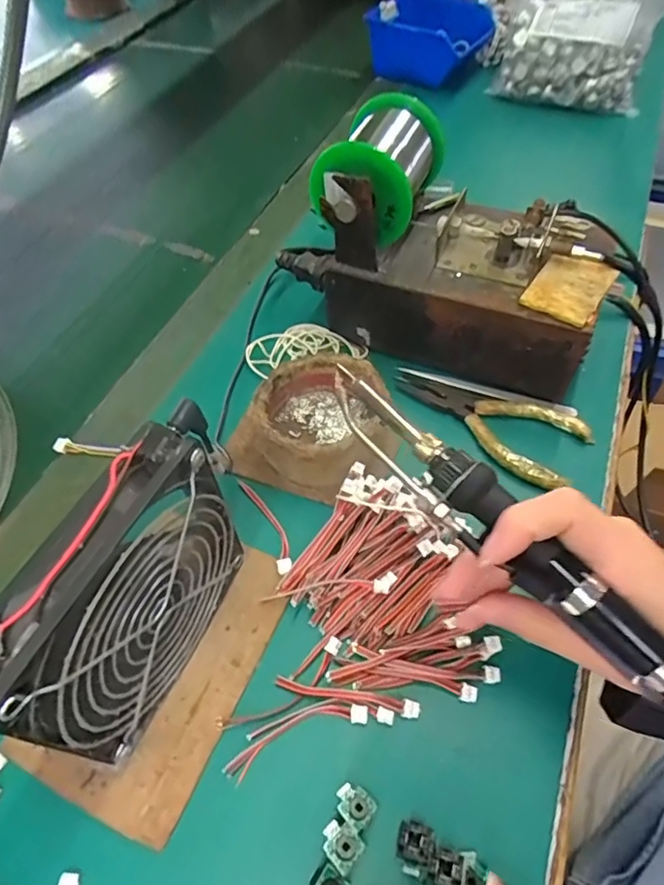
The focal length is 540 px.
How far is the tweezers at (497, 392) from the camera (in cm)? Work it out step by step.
Edges: (396, 369), (576, 415)
Physical size across the view ≈ 13.1 cm
Size in the image = √((576 - 396)² + (415 - 369)²) = 186 px
Depth = focal length · physical size / size in the image = 540 · 13.1 / 186 = 38.0 cm
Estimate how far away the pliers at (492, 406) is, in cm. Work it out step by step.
Edges: (397, 368), (593, 443)
Physical size across the view ≈ 14.3 cm
Size in the image = √((593 - 397)² + (443 - 368)²) = 210 px
Depth = focal length · physical size / size in the image = 540 · 14.3 / 210 = 36.8 cm
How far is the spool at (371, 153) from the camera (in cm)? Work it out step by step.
Edges: (388, 92), (321, 214)
Physical size across the view ≈ 9.4 cm
Size in the image = √((388 - 321)² + (214 - 92)²) = 139 px
Depth = focal length · physical size / size in the image = 540 · 9.4 / 139 = 36.5 cm
